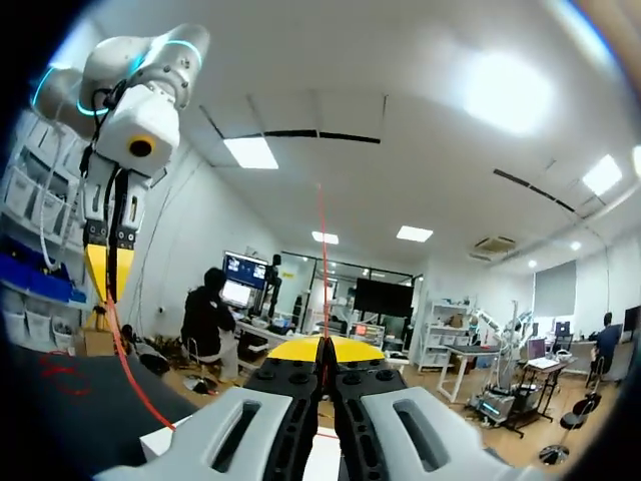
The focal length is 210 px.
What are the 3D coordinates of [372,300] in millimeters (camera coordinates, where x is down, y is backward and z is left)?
(579, -2142, -483)

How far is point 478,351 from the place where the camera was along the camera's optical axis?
202.3cm

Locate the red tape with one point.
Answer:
[136,386]

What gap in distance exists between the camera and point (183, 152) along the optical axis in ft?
6.908

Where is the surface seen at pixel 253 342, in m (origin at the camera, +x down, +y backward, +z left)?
(1.505, -2.902, 1.122)

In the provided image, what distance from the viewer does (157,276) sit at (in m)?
2.014

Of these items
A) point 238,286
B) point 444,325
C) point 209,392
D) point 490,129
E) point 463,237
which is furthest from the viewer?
point 444,325

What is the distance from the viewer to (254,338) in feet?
9.763

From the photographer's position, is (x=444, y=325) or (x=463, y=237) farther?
(x=444, y=325)

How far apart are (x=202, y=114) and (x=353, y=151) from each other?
171.2cm

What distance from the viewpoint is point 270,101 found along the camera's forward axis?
150.7 centimetres

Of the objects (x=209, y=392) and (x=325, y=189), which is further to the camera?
(x=325, y=189)

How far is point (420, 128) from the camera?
4.874 feet

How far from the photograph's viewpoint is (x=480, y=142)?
1344 mm

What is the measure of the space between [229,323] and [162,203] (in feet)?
5.486

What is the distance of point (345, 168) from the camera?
2.354 metres

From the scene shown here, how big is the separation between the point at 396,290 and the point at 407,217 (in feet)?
4.861

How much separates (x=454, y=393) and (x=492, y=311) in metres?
2.932
